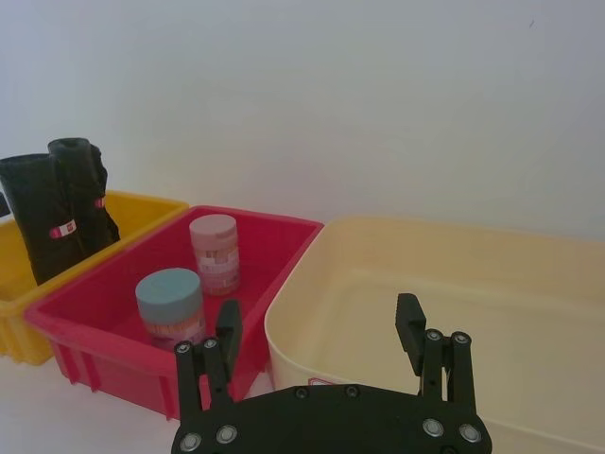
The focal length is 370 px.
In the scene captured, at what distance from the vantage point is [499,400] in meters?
0.301

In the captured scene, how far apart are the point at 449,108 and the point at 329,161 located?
159mm

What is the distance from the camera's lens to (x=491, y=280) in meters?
0.416

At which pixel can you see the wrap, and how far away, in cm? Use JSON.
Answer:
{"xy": [86, 200], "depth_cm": 41.9}

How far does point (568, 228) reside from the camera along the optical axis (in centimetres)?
41.8

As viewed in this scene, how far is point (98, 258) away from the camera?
0.358m

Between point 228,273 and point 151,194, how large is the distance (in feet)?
0.981

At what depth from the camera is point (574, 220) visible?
0.410 meters

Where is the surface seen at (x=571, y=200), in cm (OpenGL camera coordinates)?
(29.0, 2.8, -39.9)

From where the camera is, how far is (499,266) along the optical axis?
40.6cm

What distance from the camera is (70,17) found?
1.751 feet

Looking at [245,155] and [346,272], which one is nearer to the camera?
[346,272]

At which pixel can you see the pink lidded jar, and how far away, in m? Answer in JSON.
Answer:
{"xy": [213, 237], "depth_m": 0.382}

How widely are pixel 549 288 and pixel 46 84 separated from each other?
77.8 cm

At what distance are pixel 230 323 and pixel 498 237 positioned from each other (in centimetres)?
33.9

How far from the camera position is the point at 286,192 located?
0.533 m

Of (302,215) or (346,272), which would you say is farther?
(302,215)

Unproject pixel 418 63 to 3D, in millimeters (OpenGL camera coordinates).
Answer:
(120, 171, -387)

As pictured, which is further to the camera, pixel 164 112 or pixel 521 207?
pixel 164 112
